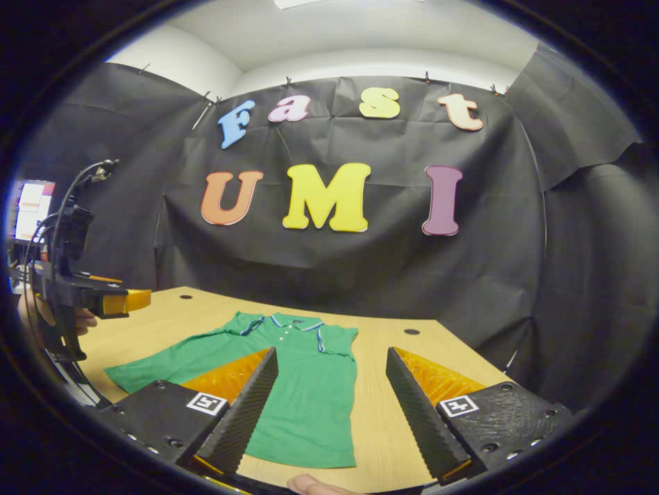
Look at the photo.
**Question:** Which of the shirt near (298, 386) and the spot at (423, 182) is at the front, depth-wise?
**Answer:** The shirt near (298, 386).

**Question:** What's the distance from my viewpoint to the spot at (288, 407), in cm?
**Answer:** 27.2 cm.

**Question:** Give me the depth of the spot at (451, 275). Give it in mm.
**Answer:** 764 mm.

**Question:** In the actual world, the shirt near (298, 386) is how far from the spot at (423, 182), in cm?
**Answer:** 85.6 cm.

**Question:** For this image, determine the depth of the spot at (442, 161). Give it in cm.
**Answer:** 76.5 cm.

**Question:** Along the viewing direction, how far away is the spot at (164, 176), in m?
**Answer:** 0.926 m.

